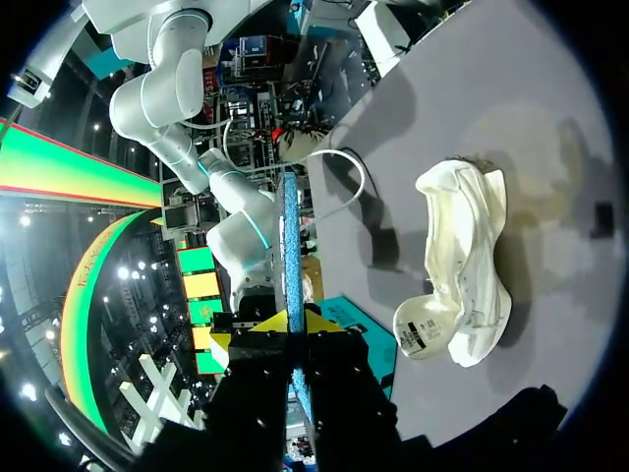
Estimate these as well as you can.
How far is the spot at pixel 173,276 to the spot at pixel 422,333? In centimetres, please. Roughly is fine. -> ~707 cm
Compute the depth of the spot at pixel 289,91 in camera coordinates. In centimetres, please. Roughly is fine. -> Estimated at 241 cm.
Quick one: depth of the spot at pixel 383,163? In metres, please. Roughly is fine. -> Estimated at 0.42 m.
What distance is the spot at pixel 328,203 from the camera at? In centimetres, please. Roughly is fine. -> Roughly 81 cm.
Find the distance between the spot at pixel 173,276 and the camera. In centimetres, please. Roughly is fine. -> I'd say 557 cm.
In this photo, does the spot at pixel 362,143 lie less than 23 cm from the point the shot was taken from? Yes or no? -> no
